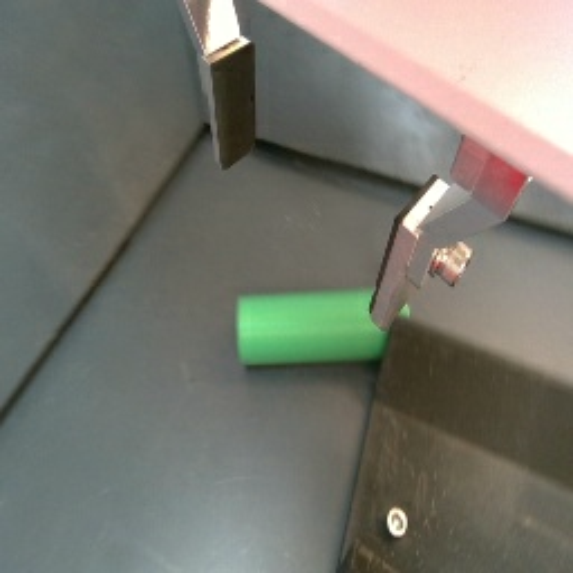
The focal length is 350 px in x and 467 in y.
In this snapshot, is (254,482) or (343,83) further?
(343,83)

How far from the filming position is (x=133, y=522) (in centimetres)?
18.5

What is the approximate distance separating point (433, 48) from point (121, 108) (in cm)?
27.9

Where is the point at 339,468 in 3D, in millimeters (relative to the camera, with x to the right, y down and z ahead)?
(33, 75, 194)

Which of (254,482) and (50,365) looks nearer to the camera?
(254,482)

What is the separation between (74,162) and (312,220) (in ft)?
0.592

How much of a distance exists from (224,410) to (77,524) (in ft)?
0.293

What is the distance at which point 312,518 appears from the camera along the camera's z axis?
0.600 ft

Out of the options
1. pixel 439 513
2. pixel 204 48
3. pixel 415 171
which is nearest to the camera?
pixel 204 48

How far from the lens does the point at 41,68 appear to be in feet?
0.808

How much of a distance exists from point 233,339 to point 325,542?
10.7 centimetres

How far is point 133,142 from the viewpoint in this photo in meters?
0.286

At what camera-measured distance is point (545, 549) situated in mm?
166

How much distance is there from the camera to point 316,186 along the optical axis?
0.302 m

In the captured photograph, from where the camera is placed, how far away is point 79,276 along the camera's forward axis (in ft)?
0.815

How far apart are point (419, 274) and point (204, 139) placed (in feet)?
0.898

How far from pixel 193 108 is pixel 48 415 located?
22.8cm

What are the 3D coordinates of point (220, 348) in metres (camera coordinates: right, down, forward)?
(-0.039, 0.029, 0.232)

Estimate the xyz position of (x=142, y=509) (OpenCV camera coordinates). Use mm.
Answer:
(-75, 90, 188)

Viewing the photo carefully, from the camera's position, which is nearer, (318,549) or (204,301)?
(318,549)

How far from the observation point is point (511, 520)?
17.2 centimetres

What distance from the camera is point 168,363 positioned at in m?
0.229

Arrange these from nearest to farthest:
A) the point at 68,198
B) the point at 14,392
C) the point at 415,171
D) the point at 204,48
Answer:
the point at 204,48, the point at 14,392, the point at 68,198, the point at 415,171
